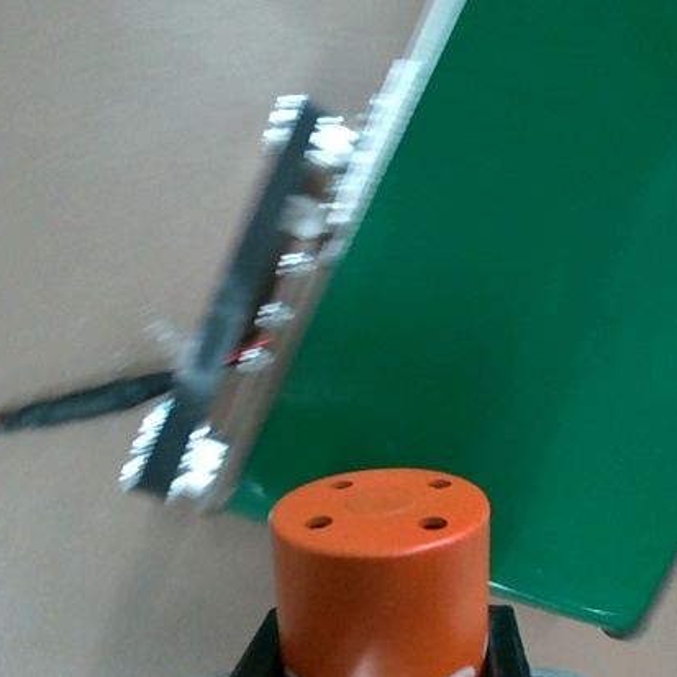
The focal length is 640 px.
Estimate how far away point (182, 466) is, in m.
0.18
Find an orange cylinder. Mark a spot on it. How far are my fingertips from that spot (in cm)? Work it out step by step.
Where the fingertips would meet: pixel (391, 640), depth ≈ 16.4 cm
Orange cylinder: pixel (381, 549), depth ≈ 11.1 cm
Ahead = object depth - fingertip depth = 11.1 - 16.4 = -5.3 cm
Right of the fingertips ≈ 0.2 cm
Down from the fingertips ≈ -3.6 cm
Total distance = sqrt(ahead^2 + right^2 + down^2) = sqrt((-5.3)^2 + 0.2^2 + (-3.6)^2) = 6.4 cm
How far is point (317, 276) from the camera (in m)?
0.17
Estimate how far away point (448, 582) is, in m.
0.12
